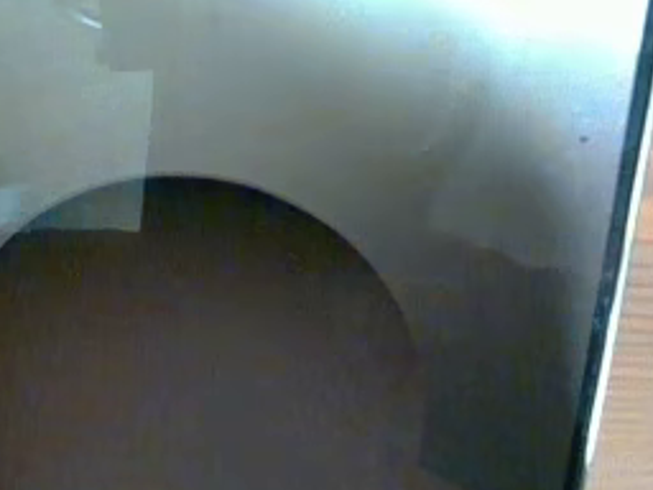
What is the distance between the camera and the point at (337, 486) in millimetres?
Roughly 80 millimetres.
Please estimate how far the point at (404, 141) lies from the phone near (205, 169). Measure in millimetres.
Roughly 17 millimetres.
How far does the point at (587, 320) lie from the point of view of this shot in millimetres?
Roughly 79 millimetres.
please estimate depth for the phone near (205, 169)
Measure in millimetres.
Roughly 71 millimetres.
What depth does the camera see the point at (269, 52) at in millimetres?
Roughly 69 millimetres.
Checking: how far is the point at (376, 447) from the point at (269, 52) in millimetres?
Roughly 38 millimetres.
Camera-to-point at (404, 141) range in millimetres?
Roughly 72 millimetres.
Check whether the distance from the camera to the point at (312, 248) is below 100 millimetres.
Yes.
